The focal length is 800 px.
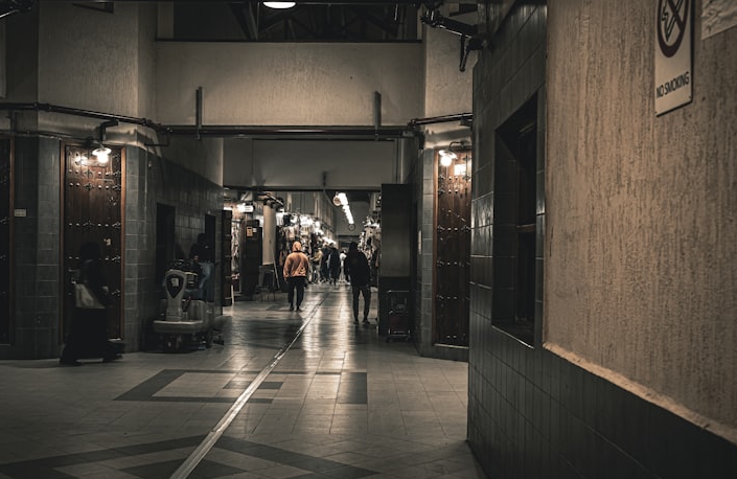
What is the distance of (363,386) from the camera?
954 centimetres

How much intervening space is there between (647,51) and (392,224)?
11643 mm

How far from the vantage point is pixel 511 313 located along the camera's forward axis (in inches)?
225

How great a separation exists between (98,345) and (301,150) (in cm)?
1062

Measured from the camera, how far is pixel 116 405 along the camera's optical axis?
326 inches

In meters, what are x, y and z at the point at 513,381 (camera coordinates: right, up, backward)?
(0.89, -0.87, -4.88)

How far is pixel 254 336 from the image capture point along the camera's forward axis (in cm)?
1493

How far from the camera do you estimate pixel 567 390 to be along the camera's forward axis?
3583 millimetres

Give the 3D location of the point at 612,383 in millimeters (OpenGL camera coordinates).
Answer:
(891, -527, -2915)

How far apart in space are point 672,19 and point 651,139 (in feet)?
1.29

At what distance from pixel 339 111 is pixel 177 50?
296 cm

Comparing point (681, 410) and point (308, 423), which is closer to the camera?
point (681, 410)

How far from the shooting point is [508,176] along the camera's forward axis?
5.79 meters

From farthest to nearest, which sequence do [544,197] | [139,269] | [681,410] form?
1. [139,269]
2. [544,197]
3. [681,410]

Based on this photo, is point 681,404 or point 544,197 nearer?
point 681,404

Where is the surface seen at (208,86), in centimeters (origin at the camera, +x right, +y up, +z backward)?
(-273, 261, -1366)

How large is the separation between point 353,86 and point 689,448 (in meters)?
11.9

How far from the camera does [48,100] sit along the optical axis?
1193 cm

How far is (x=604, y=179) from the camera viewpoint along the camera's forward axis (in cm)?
324

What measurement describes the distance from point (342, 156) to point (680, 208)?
18804 mm

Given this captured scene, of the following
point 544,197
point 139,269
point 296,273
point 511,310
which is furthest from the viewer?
point 296,273

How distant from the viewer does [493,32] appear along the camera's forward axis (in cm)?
605

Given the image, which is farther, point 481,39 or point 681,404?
point 481,39
